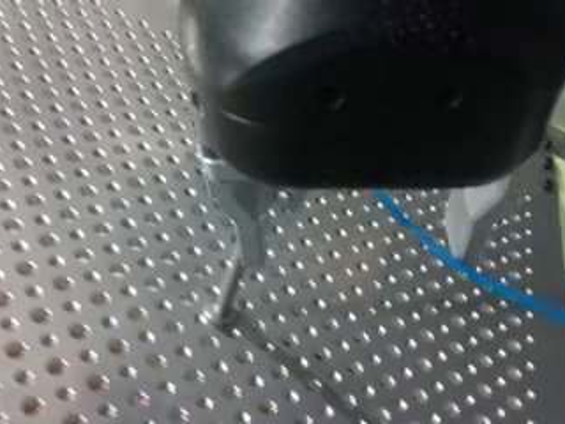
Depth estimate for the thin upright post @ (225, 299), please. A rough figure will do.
286 millimeters

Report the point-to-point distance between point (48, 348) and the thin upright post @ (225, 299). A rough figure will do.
86 millimeters

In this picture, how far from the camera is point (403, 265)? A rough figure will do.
355 millimeters

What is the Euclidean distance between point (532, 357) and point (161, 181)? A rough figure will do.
265 millimeters

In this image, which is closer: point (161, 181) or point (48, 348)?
Point (48, 348)

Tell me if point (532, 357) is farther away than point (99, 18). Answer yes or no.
No

